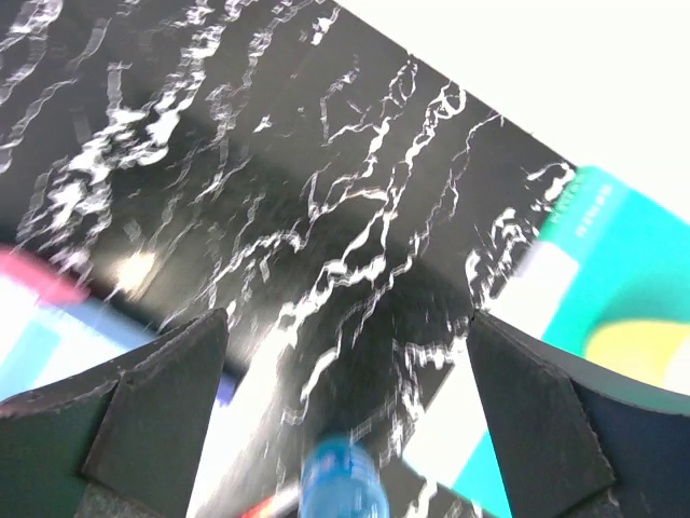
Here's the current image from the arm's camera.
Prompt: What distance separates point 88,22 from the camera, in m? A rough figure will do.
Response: 0.36 m.

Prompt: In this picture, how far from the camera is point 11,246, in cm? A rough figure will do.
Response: 35 cm.

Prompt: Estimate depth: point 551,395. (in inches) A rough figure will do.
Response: 3 in.

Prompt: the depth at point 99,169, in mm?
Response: 356 mm.

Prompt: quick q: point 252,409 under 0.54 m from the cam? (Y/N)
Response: Y.

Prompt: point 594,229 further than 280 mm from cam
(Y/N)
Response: Y.

